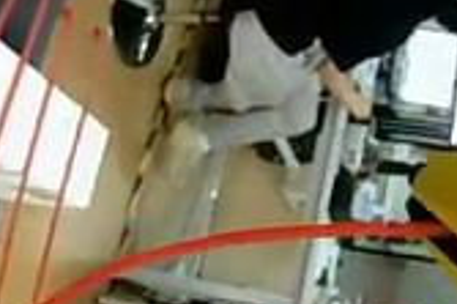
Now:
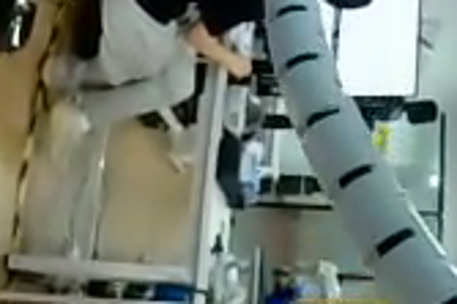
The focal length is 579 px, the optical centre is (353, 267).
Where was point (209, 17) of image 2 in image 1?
[335, 53]
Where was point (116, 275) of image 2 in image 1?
[218, 295]
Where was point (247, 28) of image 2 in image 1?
[371, 66]
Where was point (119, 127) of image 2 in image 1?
[235, 155]
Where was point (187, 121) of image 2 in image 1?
[303, 158]
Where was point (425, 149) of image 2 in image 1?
out of view
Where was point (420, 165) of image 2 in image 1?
out of view
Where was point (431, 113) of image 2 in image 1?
out of view
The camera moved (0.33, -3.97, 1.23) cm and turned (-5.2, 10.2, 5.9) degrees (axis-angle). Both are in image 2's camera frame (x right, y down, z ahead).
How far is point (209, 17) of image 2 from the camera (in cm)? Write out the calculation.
Same point in image 1: (335, 53)
Lens distortion: too large to triangulate
Depth ≈ 153.6 cm
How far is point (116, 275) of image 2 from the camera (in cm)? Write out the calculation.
Same point in image 1: (218, 295)
Lens distortion: too large to triangulate
Depth ≈ 177.3 cm
